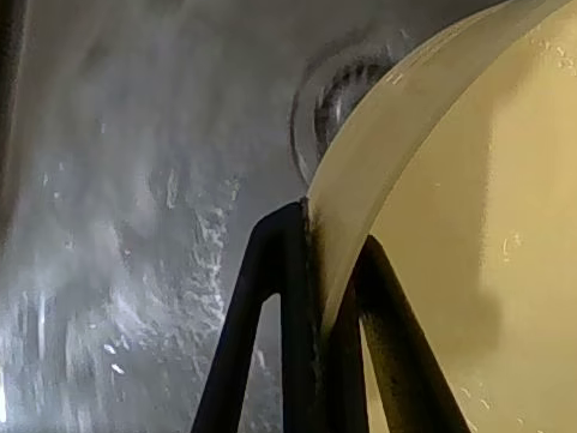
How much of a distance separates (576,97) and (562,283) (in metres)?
0.043

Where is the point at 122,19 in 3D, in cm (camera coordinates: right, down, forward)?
(-9.8, -11.4, 45.8)

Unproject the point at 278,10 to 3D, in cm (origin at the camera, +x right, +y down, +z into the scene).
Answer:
(-0.7, -12.8, 49.9)

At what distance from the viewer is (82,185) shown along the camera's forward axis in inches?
17.81

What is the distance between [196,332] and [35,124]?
0.524 ft

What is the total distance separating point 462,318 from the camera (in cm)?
18.2

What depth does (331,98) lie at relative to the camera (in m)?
0.520

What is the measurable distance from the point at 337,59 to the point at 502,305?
13.99 inches

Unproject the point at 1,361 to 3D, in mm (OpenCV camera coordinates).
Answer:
(-165, 83, 434)

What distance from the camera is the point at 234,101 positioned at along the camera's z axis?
1.604 ft

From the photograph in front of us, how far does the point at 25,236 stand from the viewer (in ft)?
1.437

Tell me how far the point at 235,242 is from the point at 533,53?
34.3 centimetres

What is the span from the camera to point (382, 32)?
53.0 centimetres

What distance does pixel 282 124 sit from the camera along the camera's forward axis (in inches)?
19.89

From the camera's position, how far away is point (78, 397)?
17.88 inches

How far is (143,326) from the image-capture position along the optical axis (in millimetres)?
473
